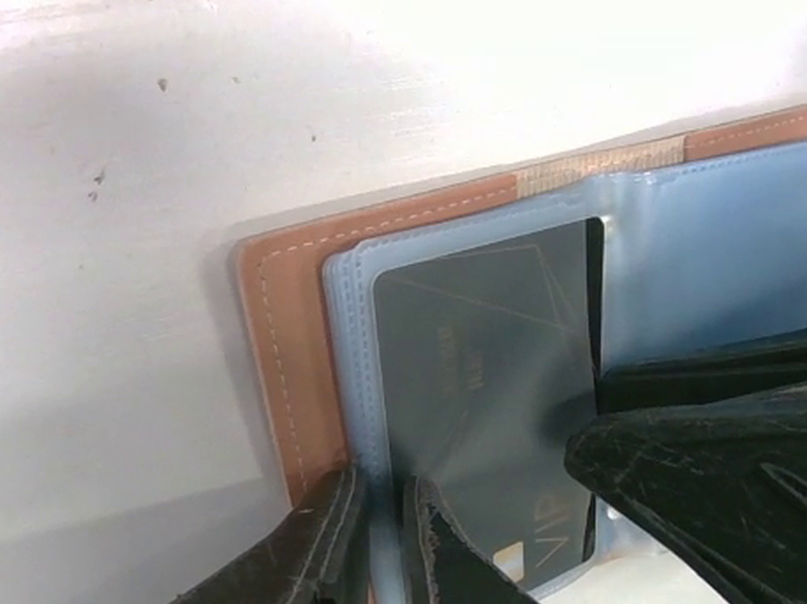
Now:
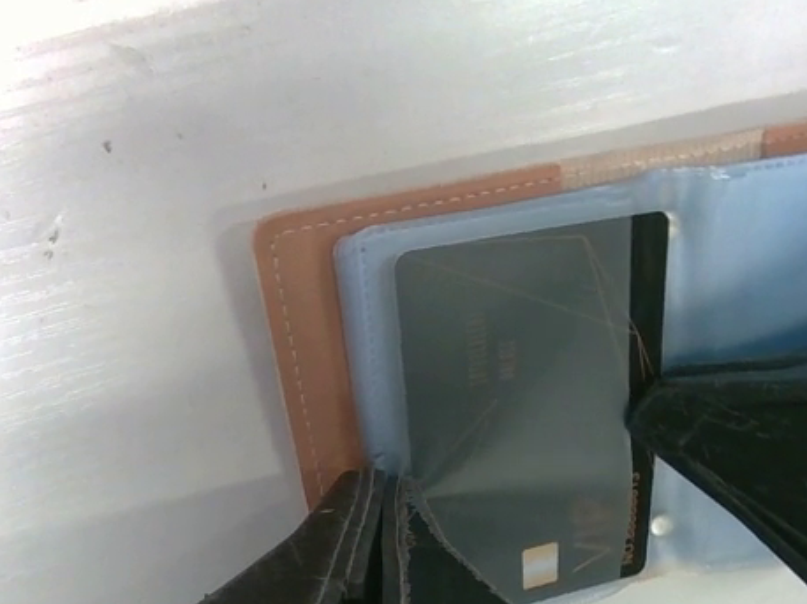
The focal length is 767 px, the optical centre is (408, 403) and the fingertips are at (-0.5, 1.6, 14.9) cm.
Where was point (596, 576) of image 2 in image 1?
[558, 566]
